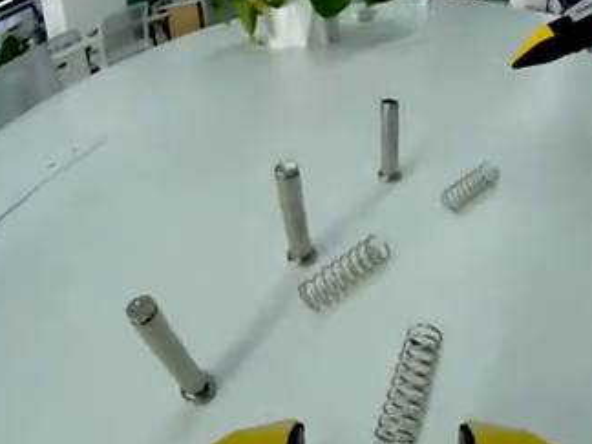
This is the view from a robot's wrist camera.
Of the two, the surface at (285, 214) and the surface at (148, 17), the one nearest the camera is the surface at (285, 214).
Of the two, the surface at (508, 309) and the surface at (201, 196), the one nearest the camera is the surface at (508, 309).
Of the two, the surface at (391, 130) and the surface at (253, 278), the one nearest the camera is the surface at (253, 278).
